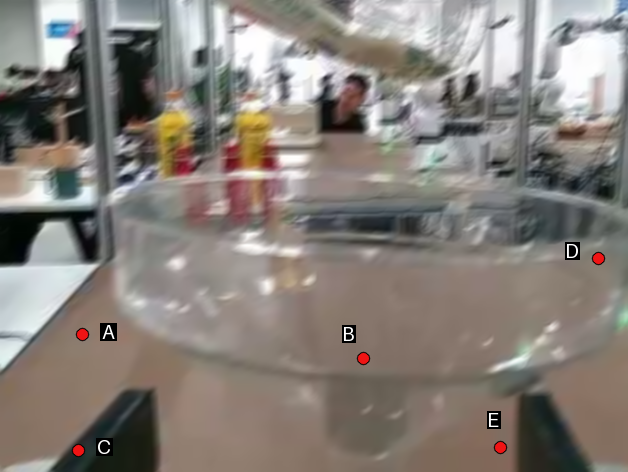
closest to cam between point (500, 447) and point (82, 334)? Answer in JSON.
{"result": "point (500, 447)"}
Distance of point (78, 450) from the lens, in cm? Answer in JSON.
{"result_cm": 11.9}
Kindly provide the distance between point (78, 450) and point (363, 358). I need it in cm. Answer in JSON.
{"result_cm": 5.6}
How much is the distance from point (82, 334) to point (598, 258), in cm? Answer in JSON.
{"result_cm": 100.3}
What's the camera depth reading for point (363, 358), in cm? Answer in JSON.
{"result_cm": 10.7}
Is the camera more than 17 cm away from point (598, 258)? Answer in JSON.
{"result": false}
